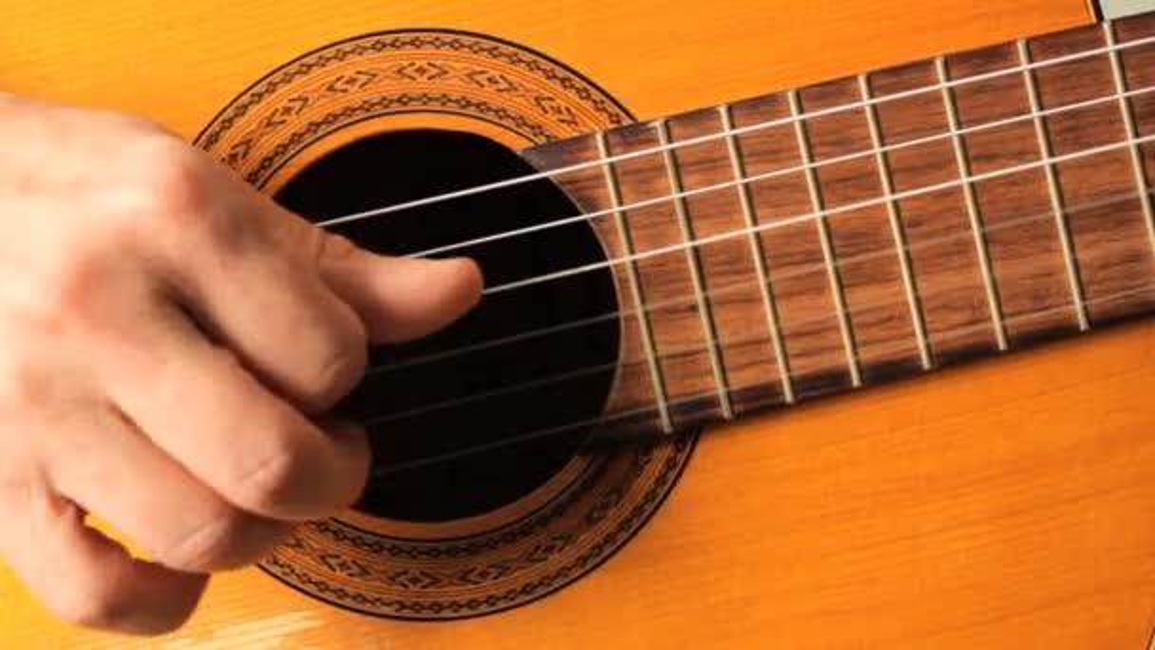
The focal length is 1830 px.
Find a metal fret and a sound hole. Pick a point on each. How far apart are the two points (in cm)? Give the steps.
Metal fret: pixel (757, 253), depth ≈ 36.5 cm
Sound hole: pixel (435, 371), depth ≈ 40.4 cm
Offset across the image ≈ 7.1 cm
Depth offset = 40.4 - 36.5 = 3.9 cm
Total distance = √(offset across the image² + depth offset²) = √(7.1² + 3.9²) = 8.1 cm
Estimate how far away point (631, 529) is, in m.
0.37
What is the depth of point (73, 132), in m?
0.32
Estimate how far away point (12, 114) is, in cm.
33.0
